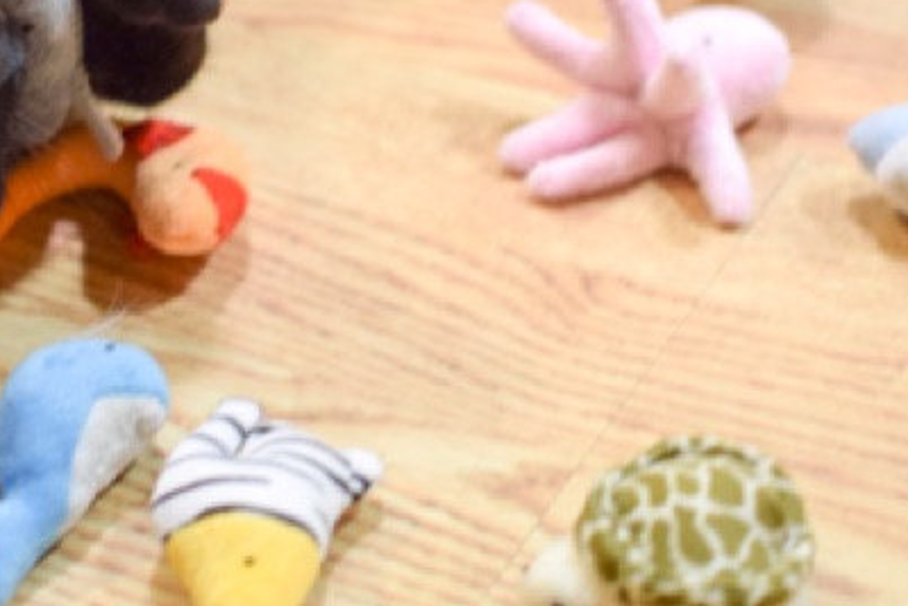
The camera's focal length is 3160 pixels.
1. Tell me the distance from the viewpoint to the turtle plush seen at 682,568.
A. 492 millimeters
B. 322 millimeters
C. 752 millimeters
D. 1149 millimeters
C
